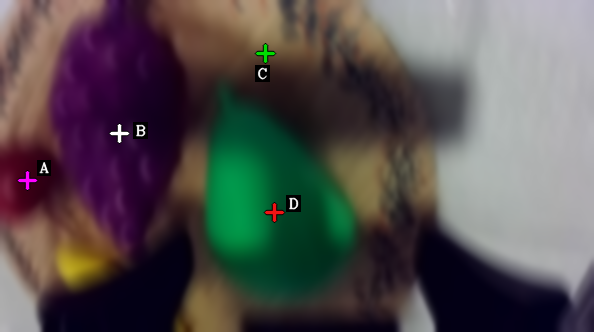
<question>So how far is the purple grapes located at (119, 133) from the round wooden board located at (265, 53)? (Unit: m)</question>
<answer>About 0.078 m.</answer>
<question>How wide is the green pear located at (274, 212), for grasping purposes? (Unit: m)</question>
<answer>I'd estimate 0.074 m.</answer>
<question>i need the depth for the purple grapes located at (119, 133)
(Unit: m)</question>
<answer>It's about 0.128 m away.</answer>
